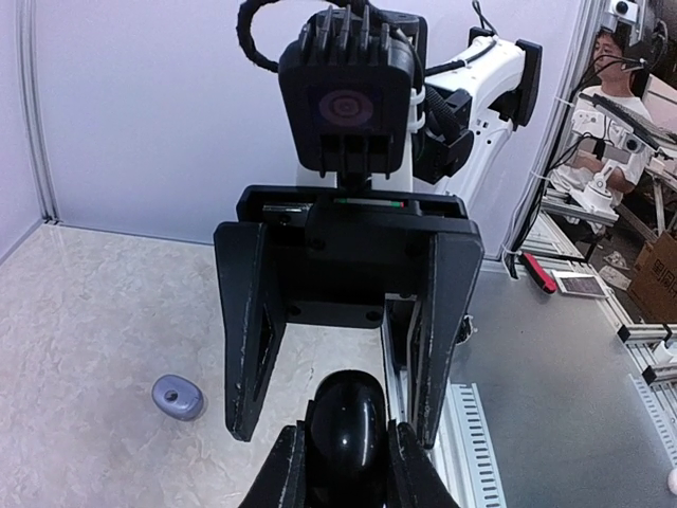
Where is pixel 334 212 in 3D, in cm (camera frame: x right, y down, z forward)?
(-0.2, -1.7, 14.9)

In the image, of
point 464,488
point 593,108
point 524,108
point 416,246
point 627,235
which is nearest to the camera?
point 416,246

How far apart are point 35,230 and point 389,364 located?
2.478 feet

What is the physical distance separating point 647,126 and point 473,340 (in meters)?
0.495

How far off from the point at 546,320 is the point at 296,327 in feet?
1.479

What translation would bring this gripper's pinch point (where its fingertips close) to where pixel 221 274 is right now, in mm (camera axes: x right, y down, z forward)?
(-44, -43, 36)

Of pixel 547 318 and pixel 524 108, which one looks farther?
pixel 547 318

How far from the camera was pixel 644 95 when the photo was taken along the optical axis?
2528 mm

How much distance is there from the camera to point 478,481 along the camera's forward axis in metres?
0.358

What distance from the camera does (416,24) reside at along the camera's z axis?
177mm

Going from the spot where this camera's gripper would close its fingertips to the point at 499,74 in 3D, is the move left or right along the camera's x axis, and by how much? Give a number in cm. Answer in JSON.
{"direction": "right", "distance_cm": 15.6}

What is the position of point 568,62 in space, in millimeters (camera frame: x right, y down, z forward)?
(406, -339, 516)

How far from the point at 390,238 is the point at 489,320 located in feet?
1.705

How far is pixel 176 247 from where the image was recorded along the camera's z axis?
0.636 metres

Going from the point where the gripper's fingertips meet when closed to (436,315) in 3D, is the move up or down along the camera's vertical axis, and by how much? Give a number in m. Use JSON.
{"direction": "up", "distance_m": 0.030}

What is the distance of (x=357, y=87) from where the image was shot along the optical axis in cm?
9.0

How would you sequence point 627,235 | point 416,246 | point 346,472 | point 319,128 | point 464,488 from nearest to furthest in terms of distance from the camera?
point 346,472 < point 319,128 < point 416,246 < point 464,488 < point 627,235

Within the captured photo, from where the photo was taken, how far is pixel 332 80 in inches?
3.46

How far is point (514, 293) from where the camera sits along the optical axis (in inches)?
26.16

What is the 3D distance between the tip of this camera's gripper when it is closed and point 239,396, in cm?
3.9

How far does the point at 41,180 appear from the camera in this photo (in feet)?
2.055

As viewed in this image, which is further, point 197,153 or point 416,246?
point 197,153

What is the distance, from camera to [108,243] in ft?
1.990

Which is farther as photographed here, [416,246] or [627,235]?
[627,235]

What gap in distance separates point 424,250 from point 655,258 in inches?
114.85

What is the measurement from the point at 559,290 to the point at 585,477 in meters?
0.427

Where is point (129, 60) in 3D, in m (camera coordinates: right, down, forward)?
(-0.369, -0.340, 0.524)
